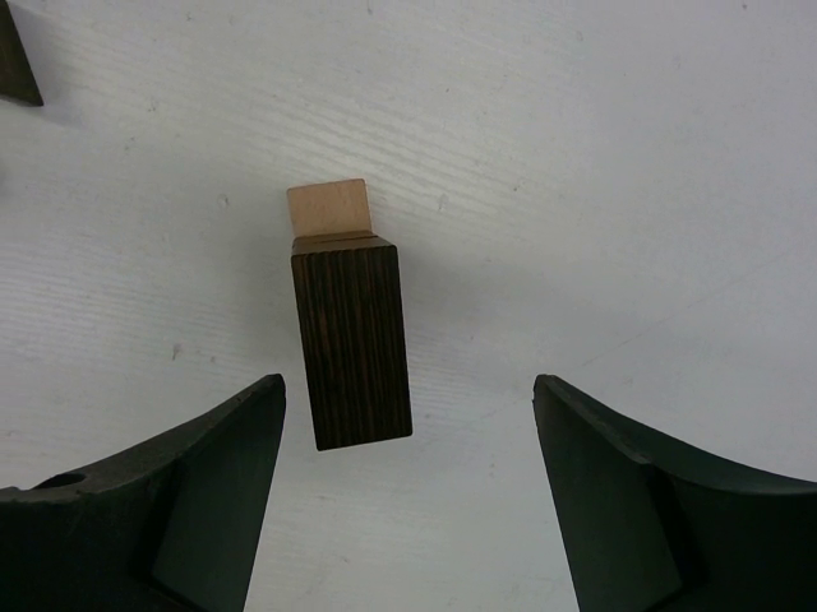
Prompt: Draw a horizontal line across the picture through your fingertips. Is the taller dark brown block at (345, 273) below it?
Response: No.

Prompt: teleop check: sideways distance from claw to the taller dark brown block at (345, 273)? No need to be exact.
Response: Close to 2 centimeters to the left.

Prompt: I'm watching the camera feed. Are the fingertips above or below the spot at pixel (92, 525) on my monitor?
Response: In the image, the fingertips are above the spot at pixel (92, 525).

